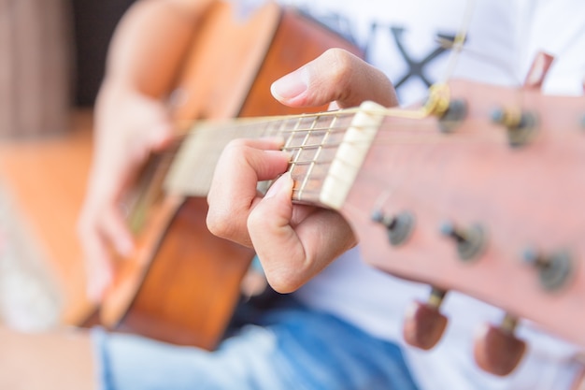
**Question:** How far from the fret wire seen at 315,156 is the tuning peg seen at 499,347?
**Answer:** roughly 13.6 cm

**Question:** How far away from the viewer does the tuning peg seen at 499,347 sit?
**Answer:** roughly 51.8 cm

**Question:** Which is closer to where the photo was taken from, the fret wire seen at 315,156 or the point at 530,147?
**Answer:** the point at 530,147

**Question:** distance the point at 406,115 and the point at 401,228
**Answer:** roughly 5.7 cm

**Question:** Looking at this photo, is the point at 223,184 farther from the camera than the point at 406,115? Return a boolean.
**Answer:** true

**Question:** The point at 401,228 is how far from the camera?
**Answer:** roughly 47.3 cm

